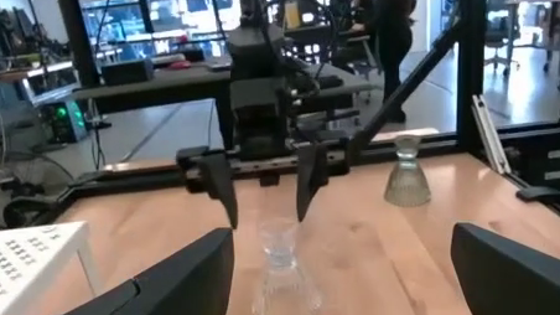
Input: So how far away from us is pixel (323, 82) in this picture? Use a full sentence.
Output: From the viewpoint of this photo, pixel (323, 82) is 112.6 centimetres away.
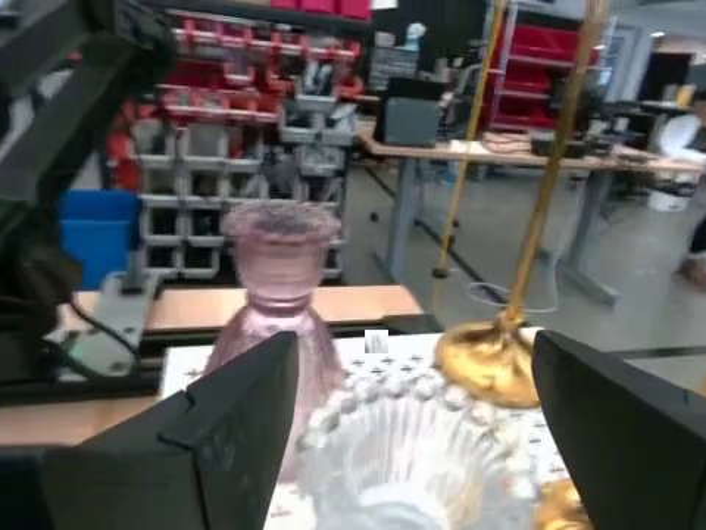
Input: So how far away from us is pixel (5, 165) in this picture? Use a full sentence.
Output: From the viewpoint of this photo, pixel (5, 165) is 34.2 centimetres away.
